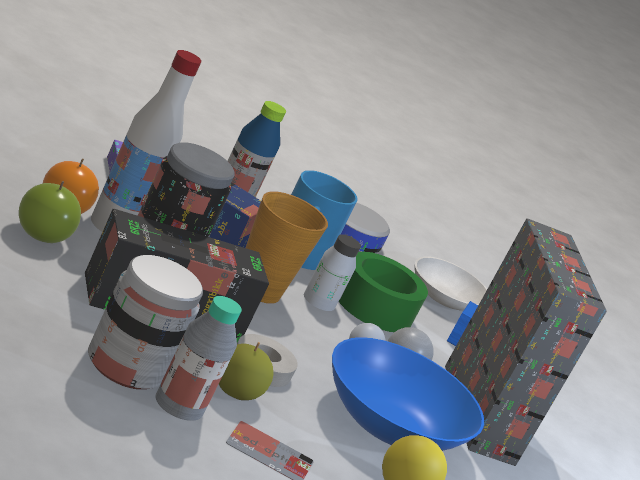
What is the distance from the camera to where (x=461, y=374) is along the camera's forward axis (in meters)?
1.997

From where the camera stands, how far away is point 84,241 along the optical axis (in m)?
1.936

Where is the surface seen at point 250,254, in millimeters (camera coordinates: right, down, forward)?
(-77, 16, 1885)

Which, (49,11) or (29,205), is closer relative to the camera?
(29,205)

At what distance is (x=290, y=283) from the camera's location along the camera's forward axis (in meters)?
2.073

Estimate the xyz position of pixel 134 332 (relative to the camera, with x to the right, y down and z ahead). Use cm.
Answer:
(-18.3, 9.1, 167.2)

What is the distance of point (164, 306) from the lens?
166.2cm

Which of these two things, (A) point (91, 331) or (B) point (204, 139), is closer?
(A) point (91, 331)

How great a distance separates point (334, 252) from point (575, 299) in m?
0.333

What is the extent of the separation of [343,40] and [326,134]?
49.2 cm

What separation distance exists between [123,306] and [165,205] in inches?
8.81

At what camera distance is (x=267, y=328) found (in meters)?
1.945

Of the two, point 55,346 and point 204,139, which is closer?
point 55,346

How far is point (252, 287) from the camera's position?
1.841m

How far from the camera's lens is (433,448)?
5.663 feet

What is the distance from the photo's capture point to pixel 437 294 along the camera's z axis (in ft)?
7.156

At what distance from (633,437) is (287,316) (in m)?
0.473
